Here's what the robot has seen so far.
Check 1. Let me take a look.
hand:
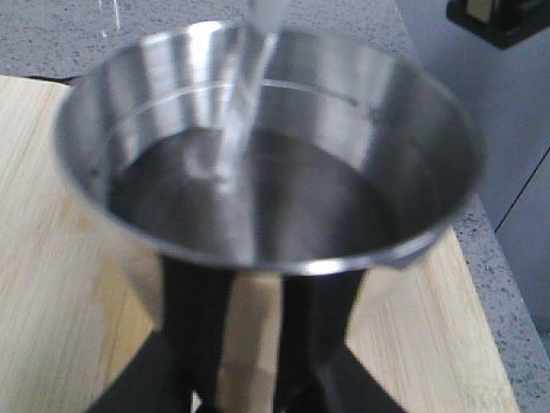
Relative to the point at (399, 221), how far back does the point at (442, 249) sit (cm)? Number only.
15.4

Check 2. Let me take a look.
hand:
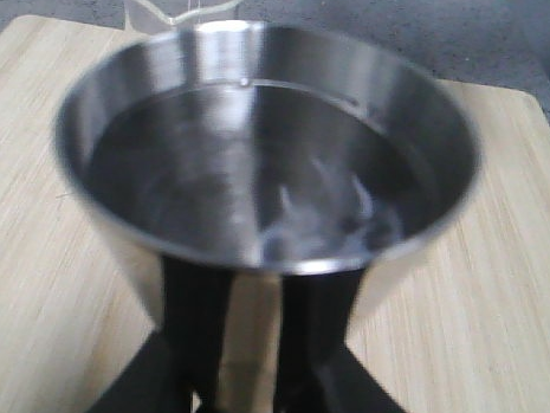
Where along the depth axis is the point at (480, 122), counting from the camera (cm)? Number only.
30.3

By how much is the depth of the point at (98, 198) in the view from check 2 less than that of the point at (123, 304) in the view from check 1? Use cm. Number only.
12.0

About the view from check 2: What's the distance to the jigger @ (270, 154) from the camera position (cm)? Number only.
10.2

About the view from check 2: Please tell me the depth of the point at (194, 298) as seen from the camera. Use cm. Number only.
6.4

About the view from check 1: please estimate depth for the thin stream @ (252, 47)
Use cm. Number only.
9.9

